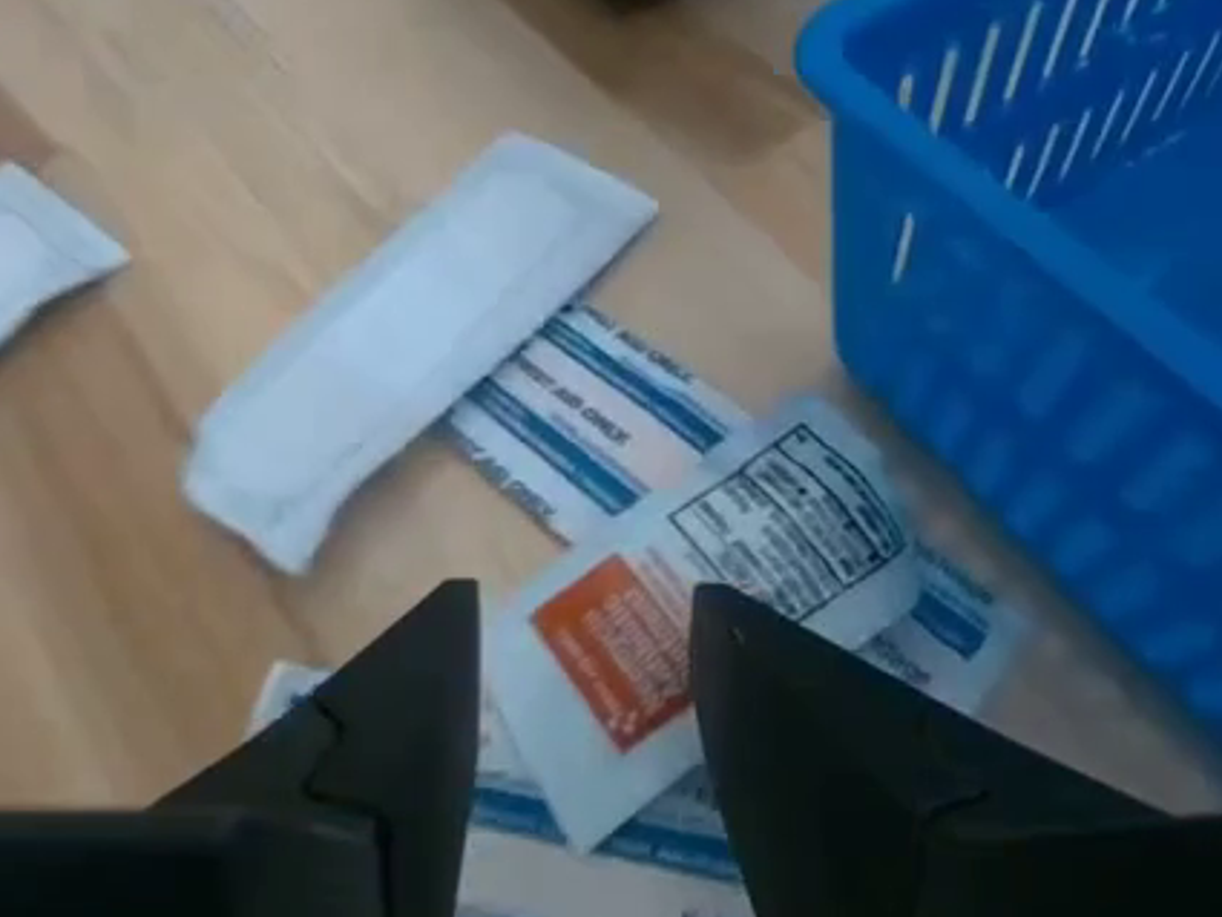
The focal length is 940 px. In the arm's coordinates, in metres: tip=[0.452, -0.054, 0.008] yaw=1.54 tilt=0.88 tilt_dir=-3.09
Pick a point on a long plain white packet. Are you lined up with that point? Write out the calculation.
Long plain white packet: pixel (412, 329)
Spot straight below the gripper: (599, 662)
Error right in the picture ~ -0.029 m
Error up in the picture ~ 0.057 m
Picture right, in the arm's axes = (cos(yaw), sin(yaw)) = (cos(1.54), sin(1.54)) = (0.031, 1.000)
Picture up, in the arm's axes = (-sin(yaw), cos(yaw)) = (-1.000, 0.031)
Move = error right * picture right + error up * picture up = -0.029 * (0.031, 1.000) + 0.057 * (-1.000, 0.031) = (-0.058, -0.027) m
New position = tip + move = (0.452, -0.054) + (-0.058, -0.027) = (0.394, -0.081) m
Length of the move = sqrt((-0.058)**2 + (-0.027)**2) = 0.064 m
Lined up (within 0.02 m)? 0.064 >= 0.02, so no
